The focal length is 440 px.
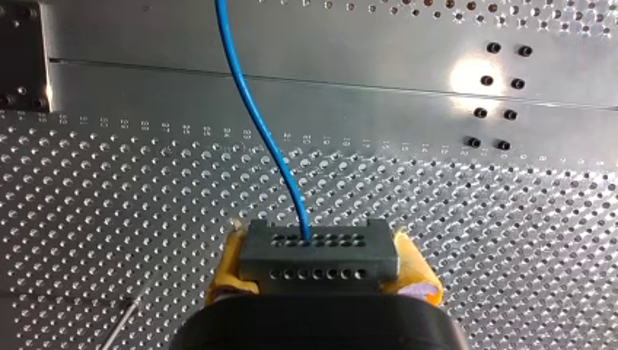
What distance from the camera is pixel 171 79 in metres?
0.419

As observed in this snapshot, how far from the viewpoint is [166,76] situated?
0.419 metres

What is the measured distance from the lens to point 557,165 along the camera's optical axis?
44.9 centimetres

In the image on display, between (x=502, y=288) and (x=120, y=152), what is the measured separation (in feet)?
1.423

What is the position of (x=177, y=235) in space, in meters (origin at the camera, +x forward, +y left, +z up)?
(0.472, 0.144, -0.052)

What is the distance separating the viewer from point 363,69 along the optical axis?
1.371ft

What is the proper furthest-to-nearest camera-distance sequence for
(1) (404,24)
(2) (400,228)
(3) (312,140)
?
(2) (400,228), (3) (312,140), (1) (404,24)

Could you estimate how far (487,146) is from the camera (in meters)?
0.442

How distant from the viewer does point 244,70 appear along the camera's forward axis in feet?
1.369

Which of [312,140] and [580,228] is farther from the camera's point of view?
[580,228]

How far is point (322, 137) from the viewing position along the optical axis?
0.438 m

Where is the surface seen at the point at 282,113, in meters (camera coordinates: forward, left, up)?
(0.430, 0.028, 0.073)

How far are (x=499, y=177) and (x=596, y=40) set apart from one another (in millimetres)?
153

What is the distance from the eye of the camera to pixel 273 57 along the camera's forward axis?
1.358 ft

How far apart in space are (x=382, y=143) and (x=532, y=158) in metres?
0.153

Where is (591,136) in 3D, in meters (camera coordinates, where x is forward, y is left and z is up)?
(0.440, -0.280, 0.051)

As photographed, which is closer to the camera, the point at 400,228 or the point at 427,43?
the point at 427,43

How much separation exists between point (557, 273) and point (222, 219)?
37.2 cm

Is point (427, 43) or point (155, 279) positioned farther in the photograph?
point (155, 279)

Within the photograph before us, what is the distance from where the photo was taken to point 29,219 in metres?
0.463

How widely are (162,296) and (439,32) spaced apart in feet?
1.308

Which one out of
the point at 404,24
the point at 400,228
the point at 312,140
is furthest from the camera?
the point at 400,228

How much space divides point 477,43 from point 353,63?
0.116m
